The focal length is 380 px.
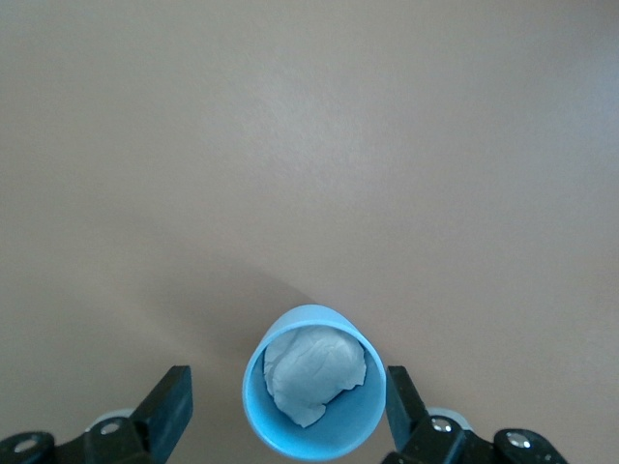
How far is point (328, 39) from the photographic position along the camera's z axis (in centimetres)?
29.3

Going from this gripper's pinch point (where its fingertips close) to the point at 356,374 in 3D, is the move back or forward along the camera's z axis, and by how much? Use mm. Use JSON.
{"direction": "forward", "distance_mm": 71}

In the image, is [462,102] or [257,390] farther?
[462,102]

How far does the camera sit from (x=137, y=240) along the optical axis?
298mm

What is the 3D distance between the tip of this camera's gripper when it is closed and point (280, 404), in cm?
8.9

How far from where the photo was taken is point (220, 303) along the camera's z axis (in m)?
0.30

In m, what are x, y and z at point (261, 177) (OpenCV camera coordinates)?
(-0.040, -0.046, 0.297)

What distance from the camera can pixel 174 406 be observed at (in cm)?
13.5

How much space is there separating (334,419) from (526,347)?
6.95 inches

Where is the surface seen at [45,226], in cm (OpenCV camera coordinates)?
(-21.3, -0.7, 29.6)

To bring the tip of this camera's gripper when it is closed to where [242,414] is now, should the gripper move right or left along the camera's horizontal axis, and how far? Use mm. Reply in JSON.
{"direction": "left", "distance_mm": 47}

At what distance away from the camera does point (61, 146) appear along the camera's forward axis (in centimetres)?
29.4

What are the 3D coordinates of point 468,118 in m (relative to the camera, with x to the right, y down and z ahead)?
(0.124, -0.094, 0.297)

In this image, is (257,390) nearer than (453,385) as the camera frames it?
Yes

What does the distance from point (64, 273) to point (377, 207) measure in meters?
0.26

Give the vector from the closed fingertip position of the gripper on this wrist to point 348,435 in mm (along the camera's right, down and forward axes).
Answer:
(32, 56, 57)

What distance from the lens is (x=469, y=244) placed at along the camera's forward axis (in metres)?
0.30

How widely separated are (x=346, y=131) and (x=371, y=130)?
2.0 cm

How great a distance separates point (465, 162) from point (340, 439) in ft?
0.73

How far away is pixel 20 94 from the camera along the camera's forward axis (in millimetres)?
292

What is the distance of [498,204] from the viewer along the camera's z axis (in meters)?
0.30

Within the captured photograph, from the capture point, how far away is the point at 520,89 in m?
0.30

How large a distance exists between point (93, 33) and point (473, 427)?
0.44 meters

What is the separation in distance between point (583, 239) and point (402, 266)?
0.15 metres
